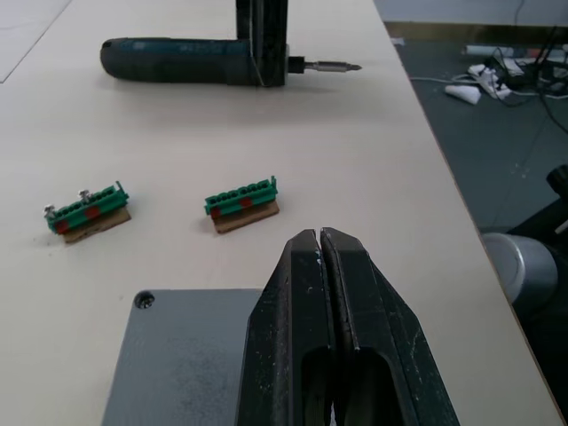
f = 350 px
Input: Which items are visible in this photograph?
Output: A powered screwdriver, two small connector-like pieces on brown bases, a flat plate, a table, gripper fingers, and cables in the background are visible.
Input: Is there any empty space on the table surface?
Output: Yes, there is.
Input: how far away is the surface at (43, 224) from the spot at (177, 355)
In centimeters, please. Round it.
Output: I'd say 16 centimetres.
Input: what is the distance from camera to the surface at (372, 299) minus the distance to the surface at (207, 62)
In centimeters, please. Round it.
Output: About -22 centimetres.
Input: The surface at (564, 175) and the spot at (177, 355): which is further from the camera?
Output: I'd go with the surface at (564, 175).
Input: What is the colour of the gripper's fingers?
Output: Black
